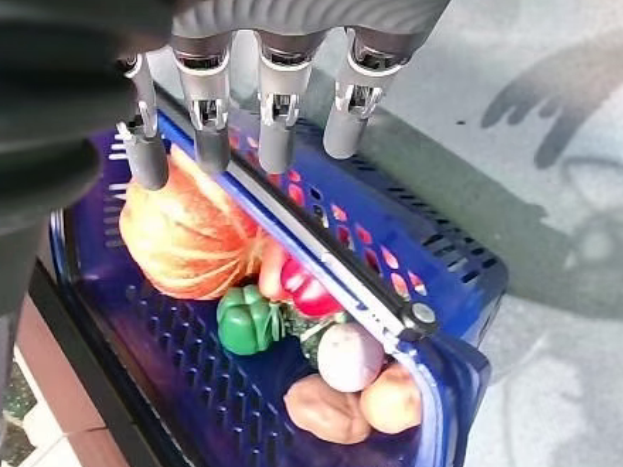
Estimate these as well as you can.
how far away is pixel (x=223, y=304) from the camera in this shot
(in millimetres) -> ~494 mm
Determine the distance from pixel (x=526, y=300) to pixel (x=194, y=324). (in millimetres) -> ~395 mm
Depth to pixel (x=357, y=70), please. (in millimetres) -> ~146 mm
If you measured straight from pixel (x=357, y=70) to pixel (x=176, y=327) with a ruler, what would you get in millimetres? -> ~440 mm
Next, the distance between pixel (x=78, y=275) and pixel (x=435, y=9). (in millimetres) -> ~505 mm
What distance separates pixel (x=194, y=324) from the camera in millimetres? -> ~529 mm
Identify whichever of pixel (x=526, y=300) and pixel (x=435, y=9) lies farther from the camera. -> Pixel (x=526, y=300)
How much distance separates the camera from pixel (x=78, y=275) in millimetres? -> ~500 mm
